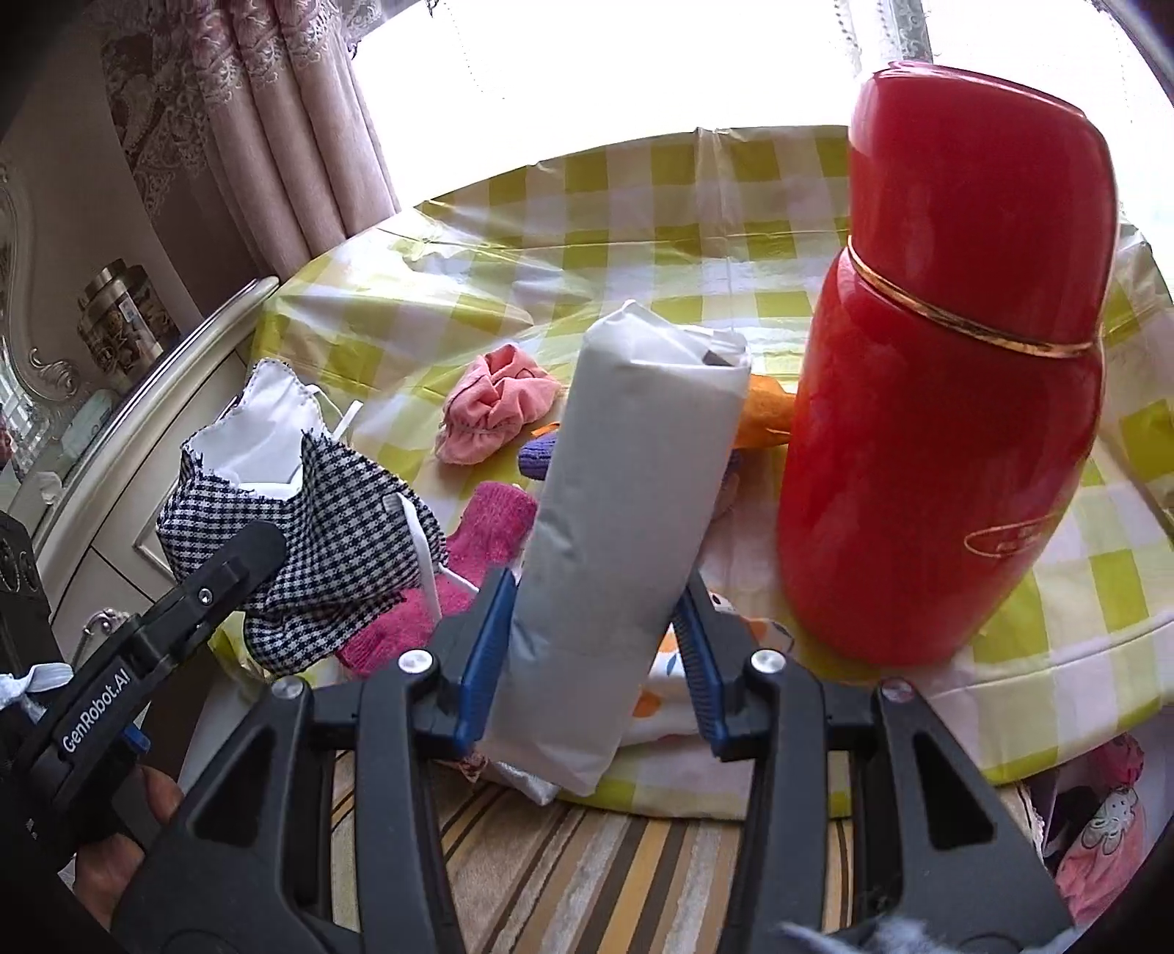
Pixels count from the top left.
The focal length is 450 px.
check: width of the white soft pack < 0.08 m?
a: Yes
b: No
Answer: a
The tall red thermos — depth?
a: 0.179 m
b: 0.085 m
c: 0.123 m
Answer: b
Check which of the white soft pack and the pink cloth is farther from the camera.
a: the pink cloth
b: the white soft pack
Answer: a
